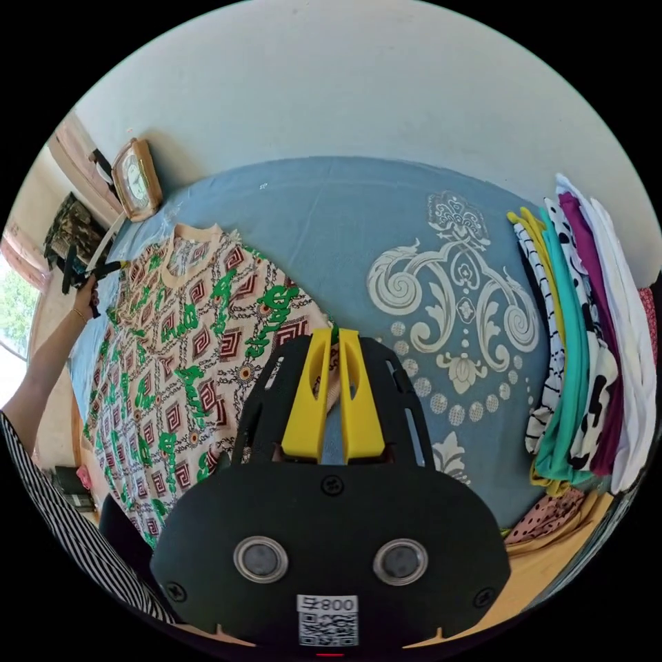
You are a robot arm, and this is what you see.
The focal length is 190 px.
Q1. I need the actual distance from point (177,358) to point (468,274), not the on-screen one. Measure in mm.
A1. Approximately 497 mm

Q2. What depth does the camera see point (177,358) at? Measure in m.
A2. Approximately 0.281 m

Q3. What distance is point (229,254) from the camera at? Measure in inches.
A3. Approximately 12.5 in

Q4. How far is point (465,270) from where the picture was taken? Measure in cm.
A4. Approximately 23.8 cm

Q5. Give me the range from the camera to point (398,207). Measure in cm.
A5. Approximately 29.1 cm

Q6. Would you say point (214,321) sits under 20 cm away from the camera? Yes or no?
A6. No

